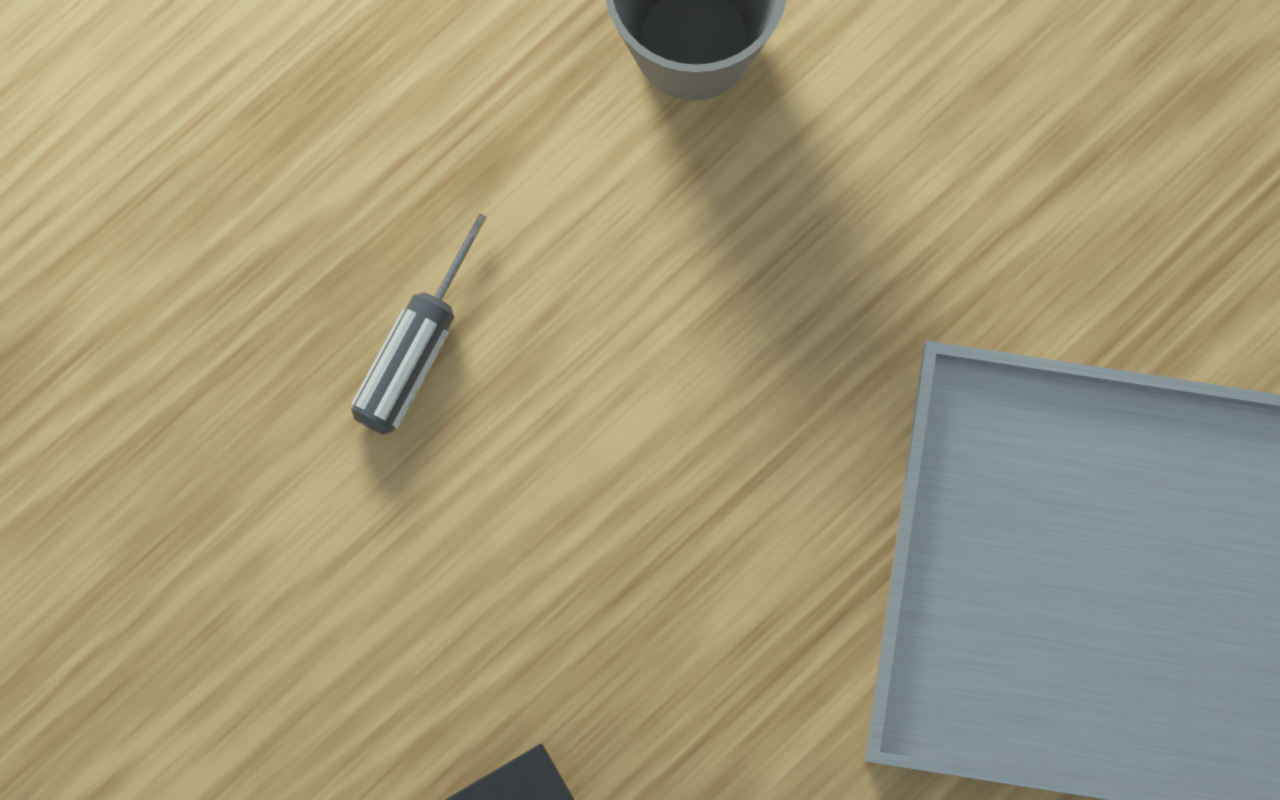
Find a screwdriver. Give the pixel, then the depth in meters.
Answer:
[408,352], 1.038 meters

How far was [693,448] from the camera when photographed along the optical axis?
3.452ft

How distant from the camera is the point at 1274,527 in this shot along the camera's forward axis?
1.042 m

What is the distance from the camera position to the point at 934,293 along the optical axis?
41.75 inches

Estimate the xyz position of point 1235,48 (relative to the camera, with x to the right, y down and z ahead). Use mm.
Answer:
(254, -150, 1074)

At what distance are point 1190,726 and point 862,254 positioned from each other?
0.779 feet

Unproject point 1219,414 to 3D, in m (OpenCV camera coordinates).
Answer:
(0.241, 0.006, 1.049)

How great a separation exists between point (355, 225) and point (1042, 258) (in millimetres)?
291

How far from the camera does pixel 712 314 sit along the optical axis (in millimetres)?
1060

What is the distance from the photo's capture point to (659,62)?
38.91 inches

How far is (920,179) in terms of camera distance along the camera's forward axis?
106.7 centimetres

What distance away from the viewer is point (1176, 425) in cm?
104.8

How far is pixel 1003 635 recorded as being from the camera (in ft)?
3.402

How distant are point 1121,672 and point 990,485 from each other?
93 millimetres

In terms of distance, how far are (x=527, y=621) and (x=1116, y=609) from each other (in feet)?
0.798
